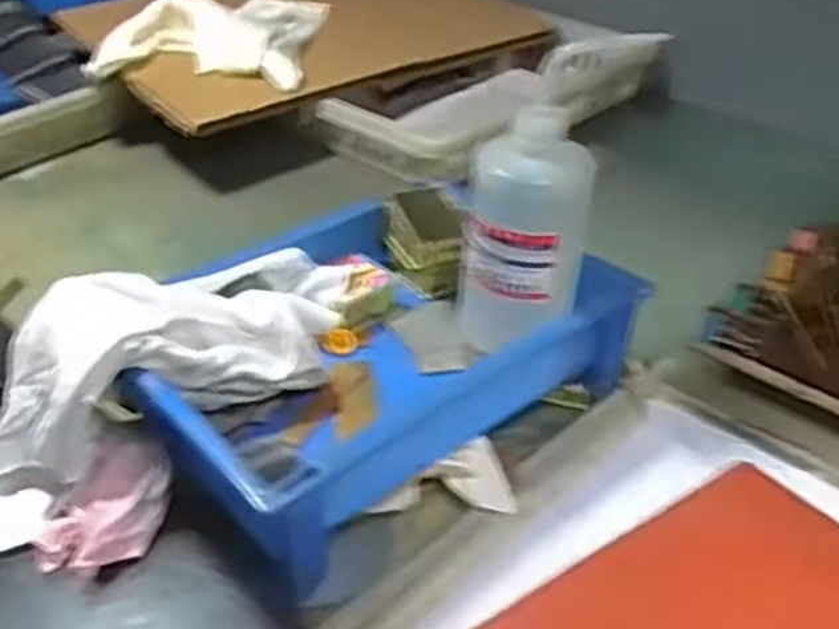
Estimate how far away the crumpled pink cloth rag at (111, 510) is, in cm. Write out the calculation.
Edge pixels: (142, 431), (44, 573)
Physical size ≈ 10.0 cm
Size in pixels = sqrt((142 - 44)^2 + (573 - 431)^2) = 173 px
Focal length ≈ 910 px
Distance = focal length * physical size / size in pixels = 910 * 10.0 / 173 = 52.6 cm
